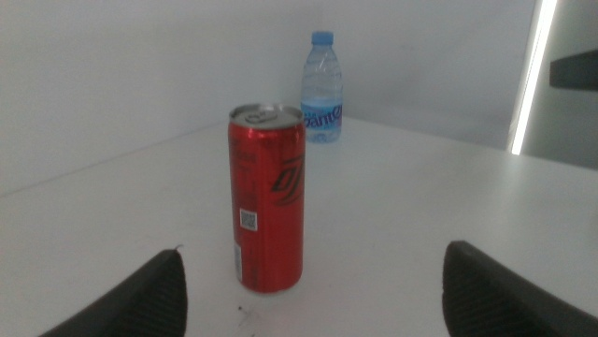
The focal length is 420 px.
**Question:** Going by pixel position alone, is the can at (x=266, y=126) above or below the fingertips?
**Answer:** The can at (x=266, y=126) appears above the fingertips in the photo.

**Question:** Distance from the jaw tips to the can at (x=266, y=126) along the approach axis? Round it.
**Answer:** 0.17 m in the pointing direction.

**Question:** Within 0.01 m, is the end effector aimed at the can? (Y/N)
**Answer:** N

